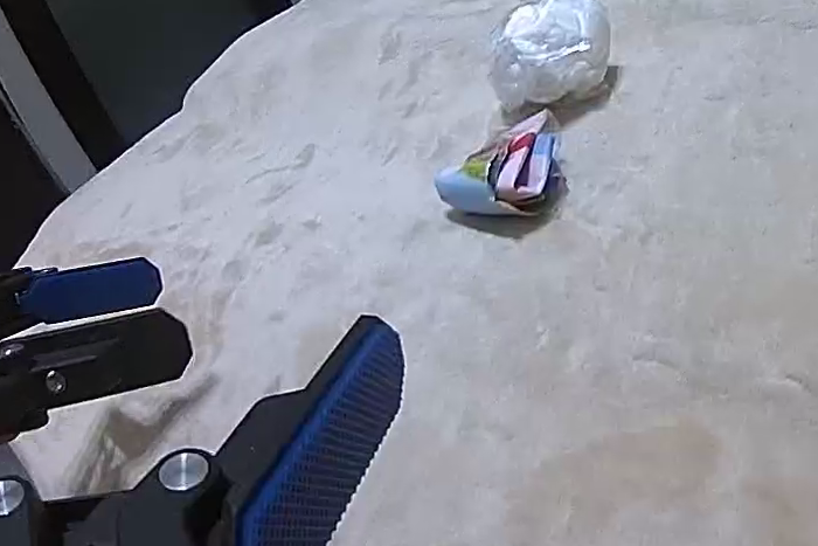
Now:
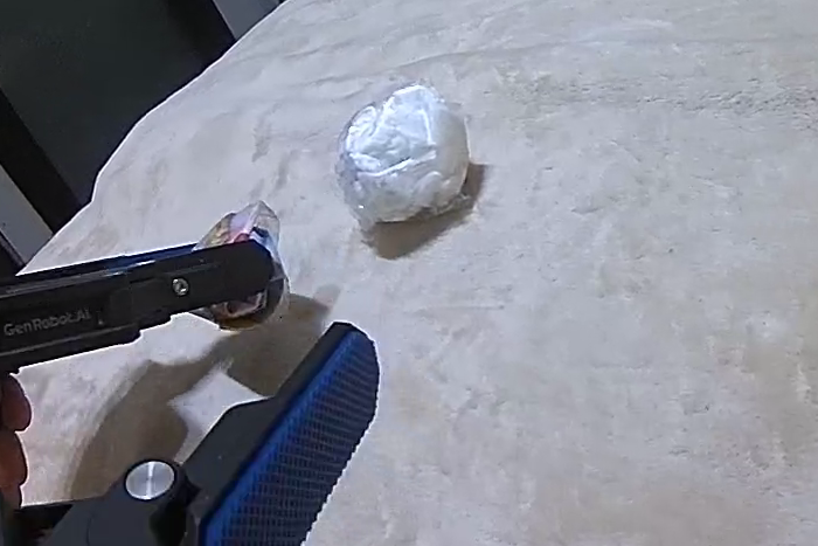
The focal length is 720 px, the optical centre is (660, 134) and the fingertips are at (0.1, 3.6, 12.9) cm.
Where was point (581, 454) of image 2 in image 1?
[727, 266]
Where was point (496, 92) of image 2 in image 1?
[627, 10]
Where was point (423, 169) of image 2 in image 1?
[574, 58]
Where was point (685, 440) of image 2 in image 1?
[813, 252]
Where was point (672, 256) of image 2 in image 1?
[793, 130]
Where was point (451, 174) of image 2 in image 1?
[596, 66]
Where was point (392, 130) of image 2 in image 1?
[551, 22]
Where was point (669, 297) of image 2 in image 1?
[793, 157]
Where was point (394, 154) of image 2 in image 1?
[552, 42]
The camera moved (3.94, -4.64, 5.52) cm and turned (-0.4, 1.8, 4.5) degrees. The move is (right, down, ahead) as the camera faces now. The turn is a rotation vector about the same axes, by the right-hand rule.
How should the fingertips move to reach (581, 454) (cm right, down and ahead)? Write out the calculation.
Same point in image 1: (727, 266)
Lens distortion: too large to triangulate
Depth: about 18.2 cm
Right of the camera: about -2.2 cm
Down from the camera: about 8.7 cm
Offset = (right, down, depth) - fingertips = (-2.2, 8.7, 18.2) - (0.1, 3.6, 12.9) = (-2.3, 5.1, 5.3) cm
Between the fingers? no
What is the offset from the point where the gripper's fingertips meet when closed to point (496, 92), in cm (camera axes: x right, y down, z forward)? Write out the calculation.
Same point in image 1: (627, 10)
Lens distortion: small
Corrected for the turn = (627, 10) rotated by (0.4, -1.8, -4.5) degrees = (594, 8)
Disparity in x = 594 - 496 = 98 px
Pixels from centre = 594 - 660 = -66 px
Depth = (focal length * move right - pixels from centre * move ahead) / disparity = (720 * 3.94 - (-66) * 5.52) / 98 = (2836.8 - (-364.32)) / 98 = 3201.12 / 98 = 32.7 cm
Right of the camera: about -7.6 cm
Down from the camera: about -1.9 cm
Offset = (right, down, depth) - fingertips = (-7.6, -1.9, 32.7) - (0.1, 3.6, 12.9) = (-7.7, -5.5, 19.8) cm
Between the fingers? no
